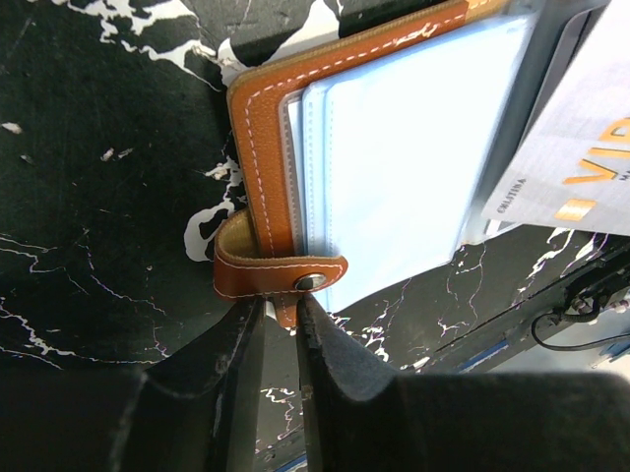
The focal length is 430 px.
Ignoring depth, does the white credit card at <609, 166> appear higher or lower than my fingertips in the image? higher
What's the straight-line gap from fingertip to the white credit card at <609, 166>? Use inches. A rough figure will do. 4
